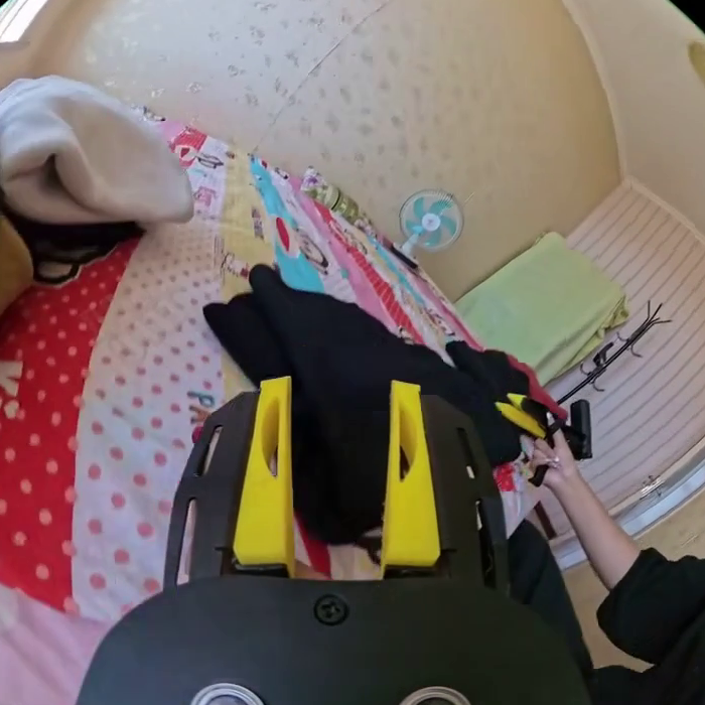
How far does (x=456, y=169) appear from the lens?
6.260 feet

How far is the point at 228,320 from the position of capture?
1.050 ft

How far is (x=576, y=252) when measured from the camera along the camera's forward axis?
2.333 meters

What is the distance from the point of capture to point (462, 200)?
213.0cm

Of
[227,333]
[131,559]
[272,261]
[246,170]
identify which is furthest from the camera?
[246,170]

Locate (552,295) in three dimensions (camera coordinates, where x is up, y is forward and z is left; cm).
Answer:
(60.9, 237.6, -195.6)

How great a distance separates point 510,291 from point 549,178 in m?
1.252

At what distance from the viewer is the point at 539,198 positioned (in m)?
2.261

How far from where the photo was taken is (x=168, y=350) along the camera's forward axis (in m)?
0.259

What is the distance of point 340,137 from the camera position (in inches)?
60.32

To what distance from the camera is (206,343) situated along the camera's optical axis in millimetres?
304

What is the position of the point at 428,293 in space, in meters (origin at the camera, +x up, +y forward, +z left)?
(0.363, 1.680, -0.460)

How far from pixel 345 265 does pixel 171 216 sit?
0.695 meters

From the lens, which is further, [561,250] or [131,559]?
[561,250]

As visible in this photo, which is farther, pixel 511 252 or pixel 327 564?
pixel 511 252

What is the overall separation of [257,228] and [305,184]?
1.130 meters

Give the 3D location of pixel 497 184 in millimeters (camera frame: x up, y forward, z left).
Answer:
(1492, 2075, -1247)

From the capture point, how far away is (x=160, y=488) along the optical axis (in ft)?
0.521

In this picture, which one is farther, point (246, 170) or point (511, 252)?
point (511, 252)

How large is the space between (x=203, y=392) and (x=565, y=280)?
317.9cm

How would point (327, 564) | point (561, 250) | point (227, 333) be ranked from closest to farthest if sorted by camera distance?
point (327, 564) → point (227, 333) → point (561, 250)

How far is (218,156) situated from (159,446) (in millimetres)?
1335

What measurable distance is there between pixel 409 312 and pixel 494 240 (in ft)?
7.055
